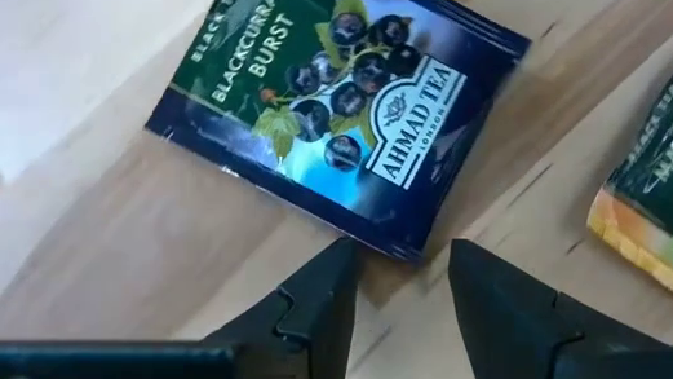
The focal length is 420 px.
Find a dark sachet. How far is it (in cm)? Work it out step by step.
Location: (341, 73)
Opposite edges: (206, 17), (467, 152)
Apparent span = √((467 − 206)² + (152 − 17)²) = 294 px
Physical span ≈ 6.9 cm
Depth = focal length × physical span / apparent span = 420 × 6.9 / 294 = 9.9 cm
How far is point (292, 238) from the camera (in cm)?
10.1
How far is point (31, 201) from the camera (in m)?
0.100
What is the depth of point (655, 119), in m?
0.102
